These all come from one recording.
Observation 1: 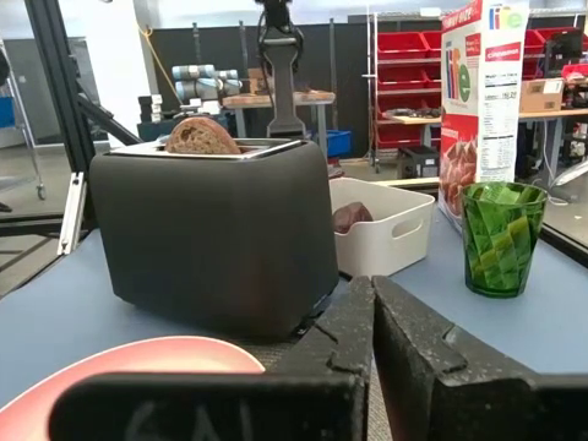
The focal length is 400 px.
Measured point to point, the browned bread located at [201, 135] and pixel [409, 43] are 427.5 centimetres apart.
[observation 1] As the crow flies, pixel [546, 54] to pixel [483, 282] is 422.4 centimetres.
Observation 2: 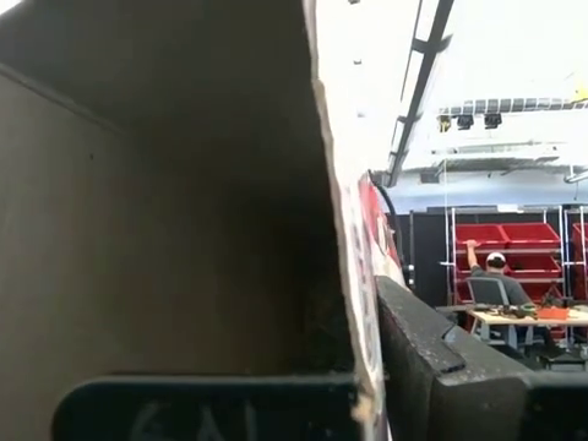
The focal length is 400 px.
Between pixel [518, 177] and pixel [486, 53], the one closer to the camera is pixel [486, 53].
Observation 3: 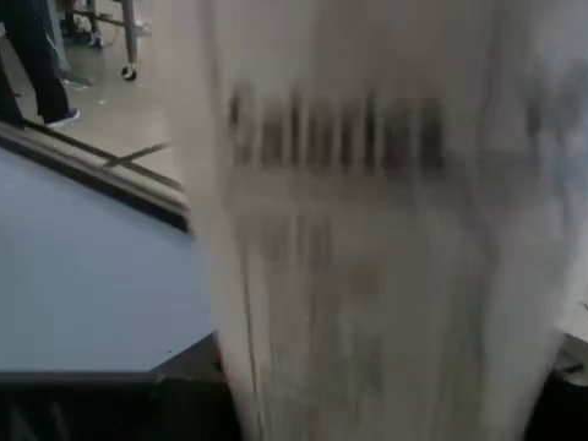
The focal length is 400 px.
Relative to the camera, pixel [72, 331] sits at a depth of 26.9 centimetres.
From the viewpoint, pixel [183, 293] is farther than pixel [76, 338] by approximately 4.2 centimetres.
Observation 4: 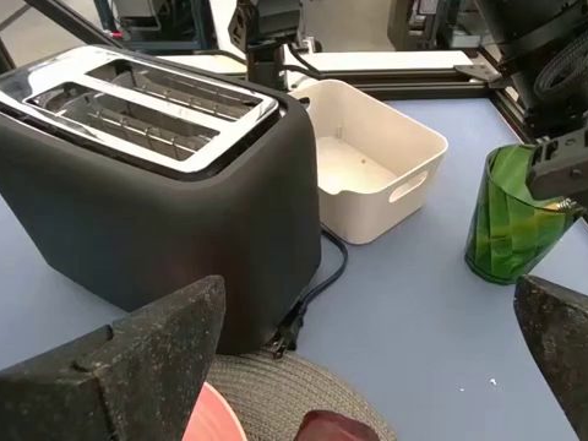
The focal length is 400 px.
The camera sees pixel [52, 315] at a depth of 36.1 centimetres.
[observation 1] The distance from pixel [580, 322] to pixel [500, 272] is 8.5 centimetres.
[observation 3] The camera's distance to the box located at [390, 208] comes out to 3.9 centimetres.
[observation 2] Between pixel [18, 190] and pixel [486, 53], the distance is 372.1 centimetres.
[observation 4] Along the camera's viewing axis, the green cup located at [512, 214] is 30.5 centimetres out.
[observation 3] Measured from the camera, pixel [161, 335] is 27.3 centimetres away.
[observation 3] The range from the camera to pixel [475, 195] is 3.8 centimetres.
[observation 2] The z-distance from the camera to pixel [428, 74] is 225.8 centimetres.
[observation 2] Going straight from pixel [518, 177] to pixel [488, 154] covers 46.6 centimetres.
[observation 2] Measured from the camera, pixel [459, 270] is 384.1 centimetres away.
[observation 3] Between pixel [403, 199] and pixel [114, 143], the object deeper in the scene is pixel [114, 143].
